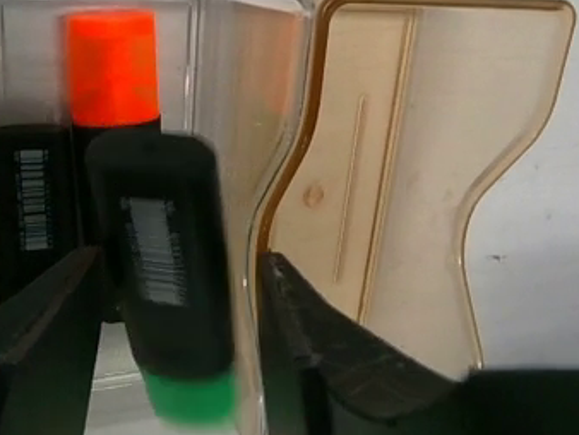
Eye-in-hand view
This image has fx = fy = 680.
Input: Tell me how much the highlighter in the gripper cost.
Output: I can't tell its price from the photo.
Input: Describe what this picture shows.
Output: Dark gripper fingers are around a black highlighter with a green end, over a clear bin holding other black objects, one with an orange end, beside an empty tan translucent bin on a pale surface.
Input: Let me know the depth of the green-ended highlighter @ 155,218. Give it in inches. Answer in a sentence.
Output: The photo places the green-ended highlighter @ 155,218 at a depth of 5.0 inches.
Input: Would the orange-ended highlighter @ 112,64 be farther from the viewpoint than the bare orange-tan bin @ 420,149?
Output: No
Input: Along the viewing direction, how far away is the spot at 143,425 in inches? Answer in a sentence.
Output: Judging by eye, the spot at 143,425 is 10.6 inches from the camera.
